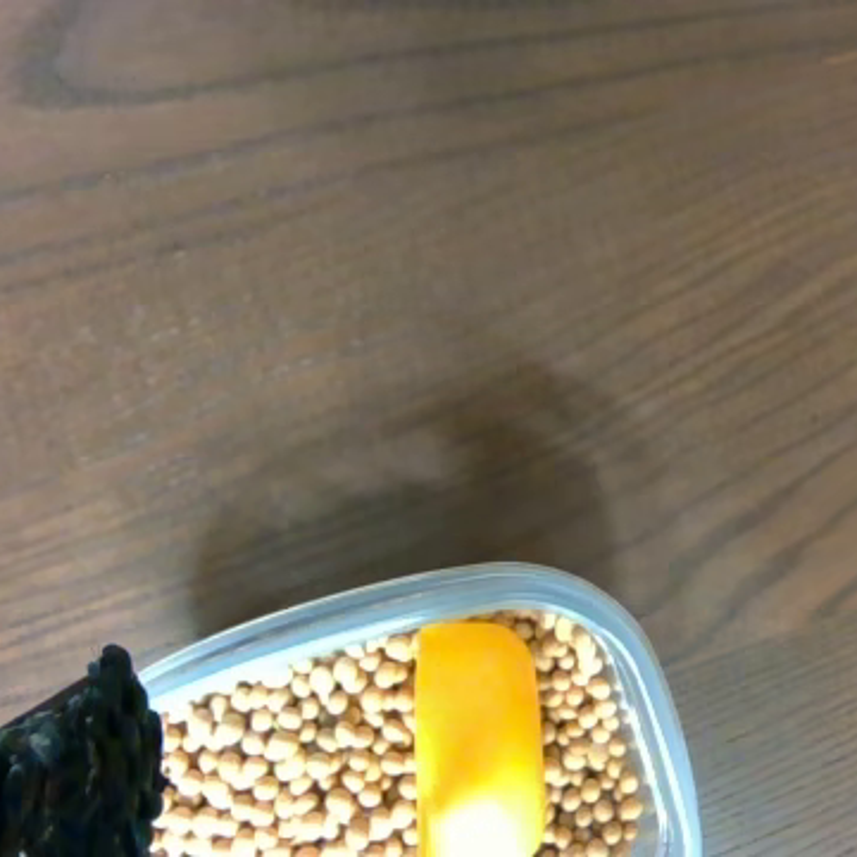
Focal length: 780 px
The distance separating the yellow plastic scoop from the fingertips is 10.2 cm.
